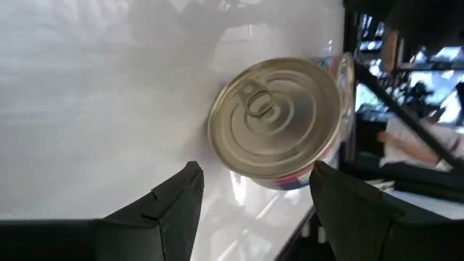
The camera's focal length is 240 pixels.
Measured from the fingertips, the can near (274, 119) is 45 mm away.
